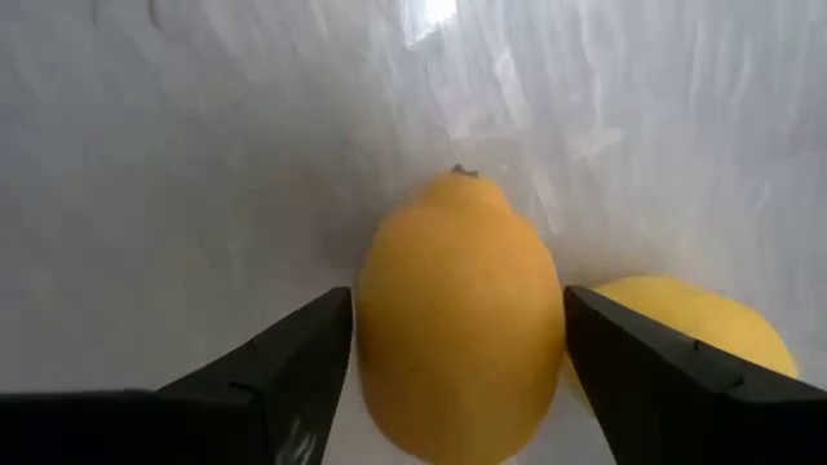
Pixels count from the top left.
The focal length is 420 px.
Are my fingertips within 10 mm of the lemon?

No.

